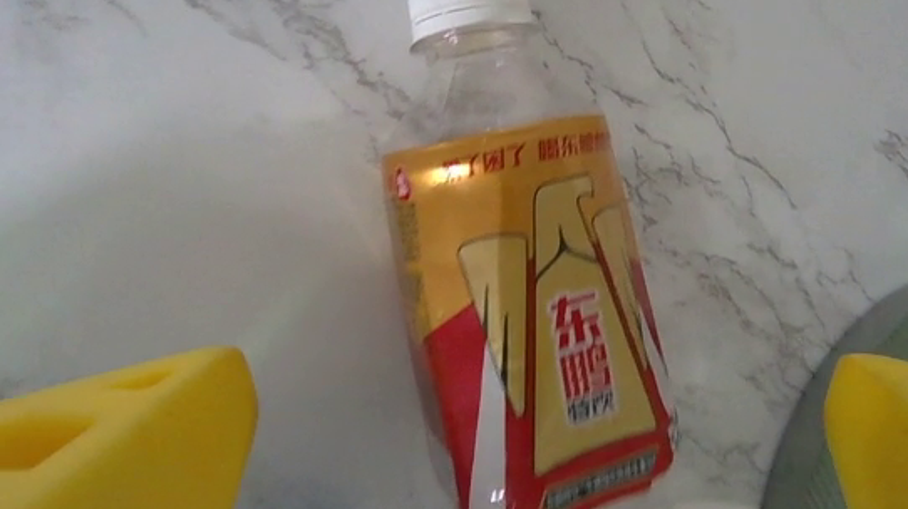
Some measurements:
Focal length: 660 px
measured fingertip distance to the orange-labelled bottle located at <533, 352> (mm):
45
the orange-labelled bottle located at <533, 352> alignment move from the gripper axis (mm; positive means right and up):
-2, -28
